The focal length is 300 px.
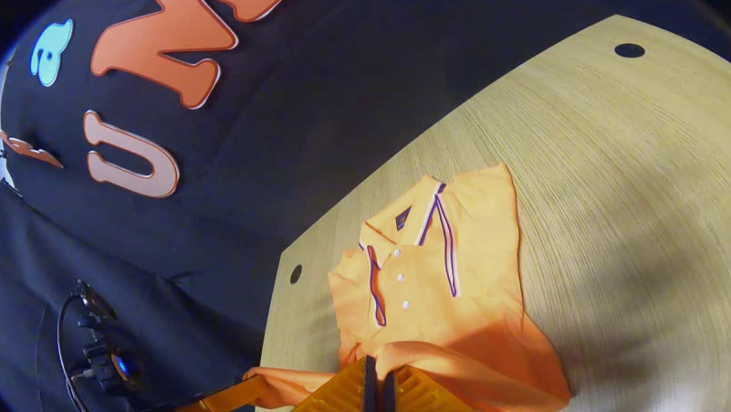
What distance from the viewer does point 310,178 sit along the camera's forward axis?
64.2cm

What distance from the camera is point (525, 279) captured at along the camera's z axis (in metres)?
0.241

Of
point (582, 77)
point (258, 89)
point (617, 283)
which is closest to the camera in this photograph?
point (617, 283)

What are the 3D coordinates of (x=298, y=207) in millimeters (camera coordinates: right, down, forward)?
(-167, 3, 724)

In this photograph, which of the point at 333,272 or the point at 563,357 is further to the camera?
the point at 333,272

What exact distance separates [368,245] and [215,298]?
0.708m

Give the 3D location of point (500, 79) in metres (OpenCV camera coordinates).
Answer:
(0.241, -0.269, 0.452)

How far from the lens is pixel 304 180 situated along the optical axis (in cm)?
64.7

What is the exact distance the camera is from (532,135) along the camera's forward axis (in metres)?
0.333

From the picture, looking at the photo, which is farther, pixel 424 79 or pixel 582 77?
pixel 424 79

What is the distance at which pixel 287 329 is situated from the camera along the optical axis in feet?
1.846

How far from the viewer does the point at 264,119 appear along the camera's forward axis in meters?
0.501

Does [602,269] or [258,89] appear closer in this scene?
[602,269]

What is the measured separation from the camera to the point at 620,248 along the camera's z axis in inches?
6.98

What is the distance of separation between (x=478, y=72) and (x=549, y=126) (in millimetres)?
204

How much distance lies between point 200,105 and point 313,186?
327 millimetres

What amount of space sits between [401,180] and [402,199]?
6.9 centimetres

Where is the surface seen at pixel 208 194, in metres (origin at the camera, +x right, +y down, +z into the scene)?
(-0.386, -0.043, 0.651)

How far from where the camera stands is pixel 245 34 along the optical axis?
1.160ft

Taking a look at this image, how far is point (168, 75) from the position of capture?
14.90 inches

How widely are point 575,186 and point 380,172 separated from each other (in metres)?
0.418

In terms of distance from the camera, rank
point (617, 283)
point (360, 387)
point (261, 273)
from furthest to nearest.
point (261, 273) → point (617, 283) → point (360, 387)

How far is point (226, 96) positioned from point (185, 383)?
3.759ft
